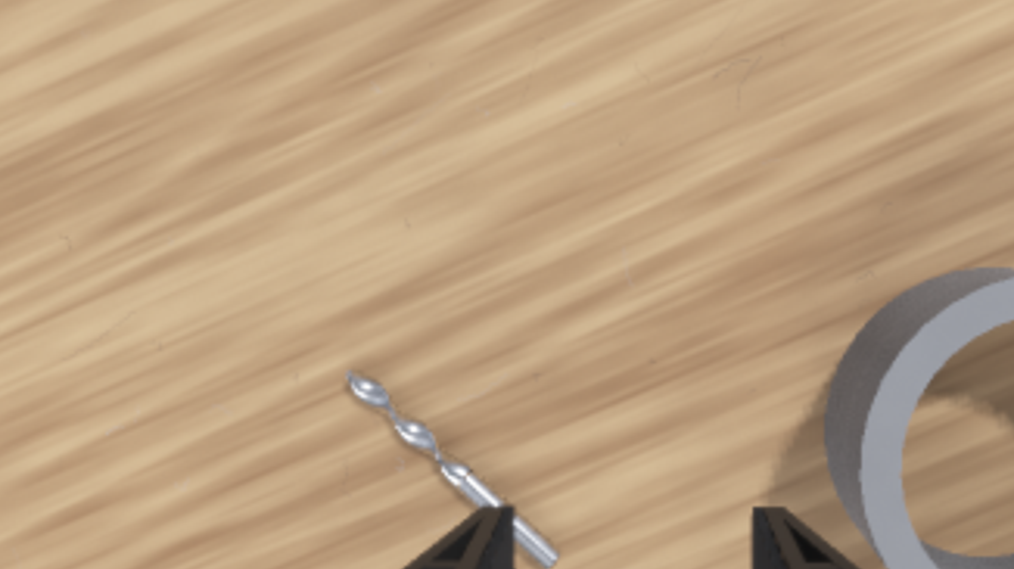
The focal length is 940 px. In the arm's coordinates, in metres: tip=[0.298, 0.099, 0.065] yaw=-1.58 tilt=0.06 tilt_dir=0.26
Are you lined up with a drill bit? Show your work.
Drill bit: at (452, 467)
Where the gripper would land: (641, 408)
Offset right in the image ≈ -0.055 m
Offset up in the image ≈ -0.017 m
Image right, in the arm's axes = (cos(yaw), sin(yaw)) = (cos(-1.58), sin(-1.58)) = (-0.009, -1.000)
Image up, in the arm's axes = (-sin(yaw), cos(yaw)) = (1.000, -0.009)
Move = offset right × image right + offset up × image up = -0.055 × (-0.009, -1.000) + (-0.017) × (1.000, -0.009) = (-0.017, 0.055) m
New position = tip + move = (0.298, 0.099) + (-0.017, 0.055) = (0.281, 0.154) m
Length of the move = √((-0.017)² + 0.055²) = 0.058 m
Lined up (within 0.02 m)? 0.058 ≥ 0.02, so no
